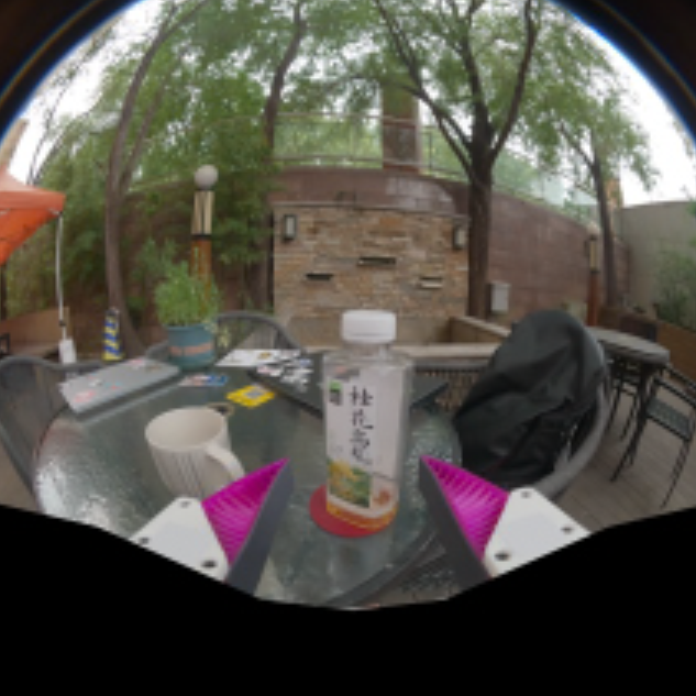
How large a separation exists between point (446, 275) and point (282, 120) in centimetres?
293.0

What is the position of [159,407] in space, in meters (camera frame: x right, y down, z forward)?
(-0.310, 0.097, 0.393)

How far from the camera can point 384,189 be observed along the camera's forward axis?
3.11 meters

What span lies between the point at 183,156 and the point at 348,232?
2.20m

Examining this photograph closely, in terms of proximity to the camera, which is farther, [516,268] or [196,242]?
[516,268]

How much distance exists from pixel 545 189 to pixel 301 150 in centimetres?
373.1

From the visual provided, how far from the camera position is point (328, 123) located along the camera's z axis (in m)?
2.69

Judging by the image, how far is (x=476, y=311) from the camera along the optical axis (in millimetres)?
3685

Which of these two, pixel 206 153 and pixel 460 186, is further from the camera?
pixel 460 186

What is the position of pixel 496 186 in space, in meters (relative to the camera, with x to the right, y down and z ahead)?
(2.049, -2.255, 3.140)

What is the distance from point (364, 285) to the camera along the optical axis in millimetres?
3379

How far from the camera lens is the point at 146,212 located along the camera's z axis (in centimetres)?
233.2

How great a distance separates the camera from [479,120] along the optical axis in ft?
8.50

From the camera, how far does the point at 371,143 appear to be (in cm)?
288.9

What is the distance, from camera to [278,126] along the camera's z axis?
2.58m

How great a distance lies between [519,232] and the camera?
3.40 metres

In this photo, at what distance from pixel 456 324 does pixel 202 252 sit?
9.988 ft

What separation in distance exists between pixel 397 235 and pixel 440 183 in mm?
1013

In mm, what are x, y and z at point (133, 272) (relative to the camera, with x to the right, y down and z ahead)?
(-2435, -855, 2489)

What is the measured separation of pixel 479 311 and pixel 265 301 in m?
2.80
